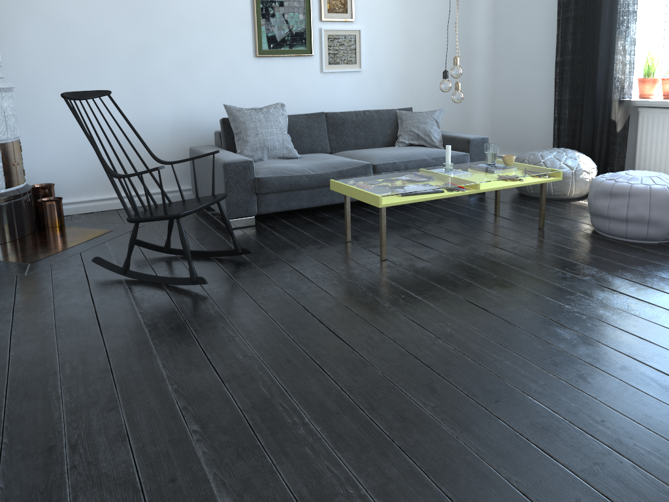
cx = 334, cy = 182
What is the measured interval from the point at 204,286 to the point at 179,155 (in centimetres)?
221

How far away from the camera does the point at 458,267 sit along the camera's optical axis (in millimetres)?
3166

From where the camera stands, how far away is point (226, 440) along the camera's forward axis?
1725 mm

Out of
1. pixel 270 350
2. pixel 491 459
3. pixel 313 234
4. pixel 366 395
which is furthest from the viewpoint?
pixel 313 234

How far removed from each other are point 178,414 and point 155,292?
1142 millimetres

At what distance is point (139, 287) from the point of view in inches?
118

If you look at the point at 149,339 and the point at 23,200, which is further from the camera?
the point at 23,200

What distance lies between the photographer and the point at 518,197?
482 cm

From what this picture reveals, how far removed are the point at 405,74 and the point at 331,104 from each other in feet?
2.92

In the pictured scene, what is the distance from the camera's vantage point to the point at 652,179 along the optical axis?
354 centimetres

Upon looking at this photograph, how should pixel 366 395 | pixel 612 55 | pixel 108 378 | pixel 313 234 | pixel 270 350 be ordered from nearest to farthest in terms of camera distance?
pixel 366 395, pixel 108 378, pixel 270 350, pixel 313 234, pixel 612 55

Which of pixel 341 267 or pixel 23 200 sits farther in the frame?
pixel 23 200

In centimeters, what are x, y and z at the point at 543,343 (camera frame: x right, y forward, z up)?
(83, 227, -64)

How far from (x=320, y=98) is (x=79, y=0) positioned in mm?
2187

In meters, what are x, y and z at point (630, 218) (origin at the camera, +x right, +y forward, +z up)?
(1.79, 3.48, -0.22)

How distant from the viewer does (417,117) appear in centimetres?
527

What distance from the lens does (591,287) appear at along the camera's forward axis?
283 centimetres

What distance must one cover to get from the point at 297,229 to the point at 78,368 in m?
2.00

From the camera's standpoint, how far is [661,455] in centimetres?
161

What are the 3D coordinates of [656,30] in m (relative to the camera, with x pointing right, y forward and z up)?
(2.88, 5.13, 1.36)

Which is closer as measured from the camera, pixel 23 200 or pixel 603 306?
pixel 603 306

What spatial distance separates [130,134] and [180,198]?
680mm

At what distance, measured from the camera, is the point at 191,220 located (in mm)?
4335
